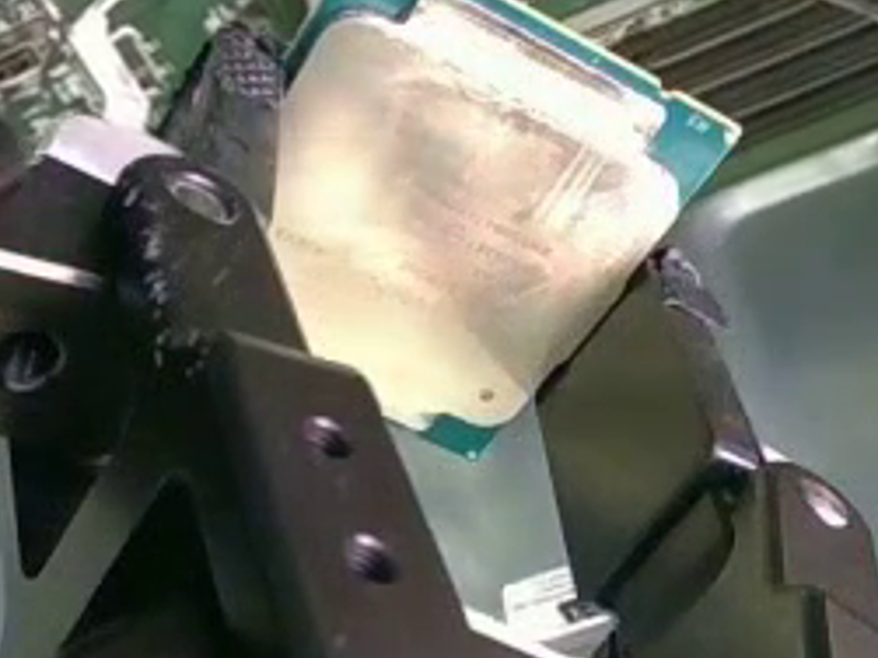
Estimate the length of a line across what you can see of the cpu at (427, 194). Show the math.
Actual size ≈ 4.1 cm
Opposite edges: (280, 112), (615, 300)
Size in pixels = √((615 - 280)² + (300 - 112)²) = 384 px
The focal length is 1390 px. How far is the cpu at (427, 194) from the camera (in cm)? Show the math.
Depth = focal length × actual size / size in pixels = 1390 × 4.1 / 384 = 14.8 cm
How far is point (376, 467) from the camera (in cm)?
8.5
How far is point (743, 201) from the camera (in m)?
0.333
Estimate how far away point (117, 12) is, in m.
0.312
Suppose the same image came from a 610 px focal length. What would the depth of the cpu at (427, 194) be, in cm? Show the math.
Depth = focal length × actual size / size in pixels = 610 × 4.1 / 384 = 6.5 cm
